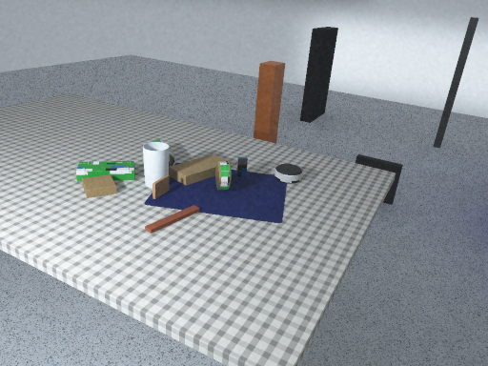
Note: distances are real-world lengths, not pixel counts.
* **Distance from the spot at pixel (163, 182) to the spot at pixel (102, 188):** 16.3 cm
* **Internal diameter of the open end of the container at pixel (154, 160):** 7.0 cm
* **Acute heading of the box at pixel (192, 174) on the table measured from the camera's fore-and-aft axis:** 42 degrees
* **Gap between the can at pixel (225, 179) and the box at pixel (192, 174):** 3.7 cm
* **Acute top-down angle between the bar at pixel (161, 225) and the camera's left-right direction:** 49 degrees
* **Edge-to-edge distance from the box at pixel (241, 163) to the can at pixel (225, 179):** 6.2 cm
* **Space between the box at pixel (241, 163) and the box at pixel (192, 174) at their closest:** 2.8 cm
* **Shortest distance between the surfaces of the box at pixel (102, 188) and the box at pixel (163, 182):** 10.4 cm
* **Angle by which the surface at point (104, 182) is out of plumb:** 89 degrees
